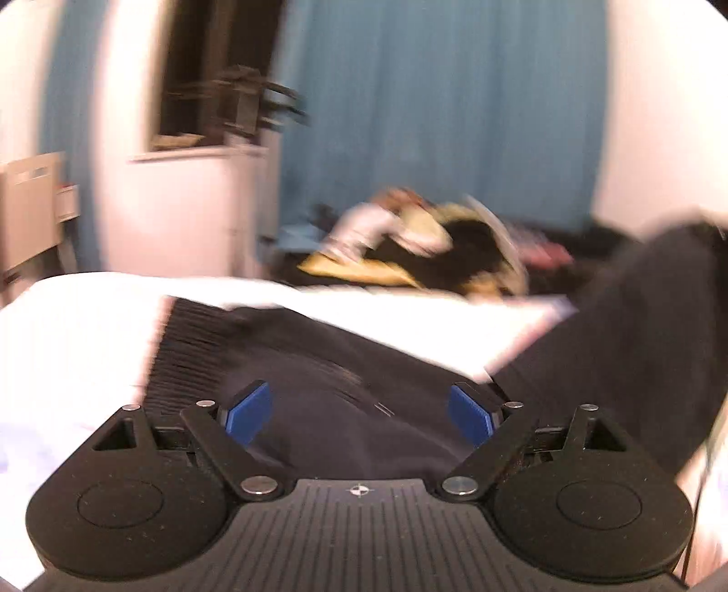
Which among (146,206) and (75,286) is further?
(146,206)

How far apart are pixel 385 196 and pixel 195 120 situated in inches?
40.62

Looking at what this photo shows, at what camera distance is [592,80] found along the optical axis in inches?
46.79

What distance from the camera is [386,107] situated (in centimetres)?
128.6

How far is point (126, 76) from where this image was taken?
3.635 ft

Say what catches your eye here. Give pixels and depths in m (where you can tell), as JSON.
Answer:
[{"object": "white cabinet", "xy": [191, 210], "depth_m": 1.456}, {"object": "black knit garment", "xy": [291, 364]}, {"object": "white bed", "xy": [82, 328], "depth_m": 0.365}]

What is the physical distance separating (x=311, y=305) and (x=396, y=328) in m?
0.130

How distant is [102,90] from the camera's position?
1.103m

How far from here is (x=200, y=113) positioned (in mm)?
1369

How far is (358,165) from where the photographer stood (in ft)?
4.569

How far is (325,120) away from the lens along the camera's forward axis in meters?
1.291

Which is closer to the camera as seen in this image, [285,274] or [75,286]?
[75,286]

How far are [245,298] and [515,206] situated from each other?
1.471 meters

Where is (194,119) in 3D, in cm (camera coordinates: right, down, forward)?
(-81.3, -92.4, 137.9)

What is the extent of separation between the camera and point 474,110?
1296 millimetres

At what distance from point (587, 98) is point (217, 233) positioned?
2035 millimetres

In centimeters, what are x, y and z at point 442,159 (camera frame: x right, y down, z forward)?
(37.7, -65.4, 140.4)

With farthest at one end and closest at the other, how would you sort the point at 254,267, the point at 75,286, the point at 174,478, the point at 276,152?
the point at 254,267, the point at 276,152, the point at 75,286, the point at 174,478
